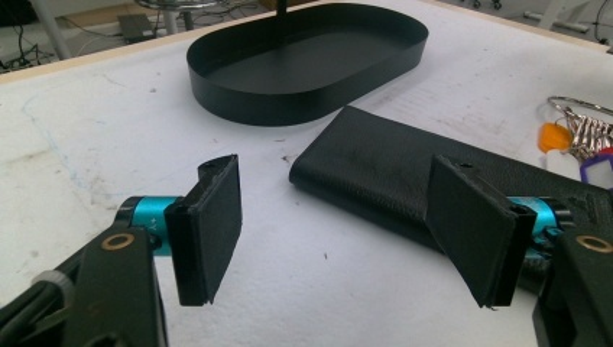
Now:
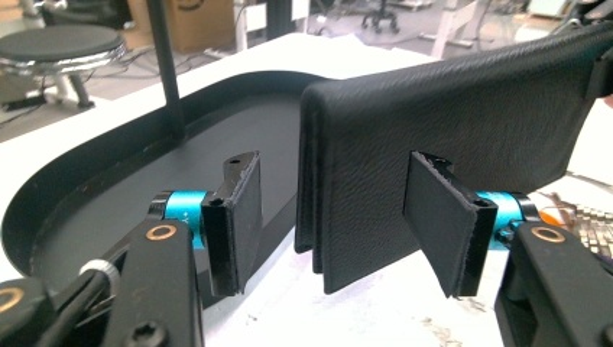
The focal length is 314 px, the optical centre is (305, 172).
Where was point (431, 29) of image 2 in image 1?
[538, 8]
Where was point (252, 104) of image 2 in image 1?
[336, 31]
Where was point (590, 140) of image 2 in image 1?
out of view
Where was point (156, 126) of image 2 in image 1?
[266, 30]
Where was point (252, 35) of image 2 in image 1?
out of view
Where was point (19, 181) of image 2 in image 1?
[178, 53]
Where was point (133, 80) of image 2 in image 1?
hidden
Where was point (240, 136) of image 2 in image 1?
[324, 48]
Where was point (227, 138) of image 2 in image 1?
[314, 48]
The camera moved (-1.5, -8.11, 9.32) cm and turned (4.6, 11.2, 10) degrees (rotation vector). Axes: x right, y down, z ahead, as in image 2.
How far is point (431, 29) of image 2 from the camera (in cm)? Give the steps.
Match in image 1: (538, 8)
Lens distortion: small
Corrected for the turn = (538, 8) rotated by (-4.6, -11.2, -10) degrees = (423, 26)
Shift in x = 423 − 431 = -8 px, too small to triangulate
Depth by eye ≈ 320.4 cm
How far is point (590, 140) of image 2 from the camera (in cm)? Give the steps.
Match in image 1: out of view, so can't triangulate
Depth by eye ≈ 33.5 cm
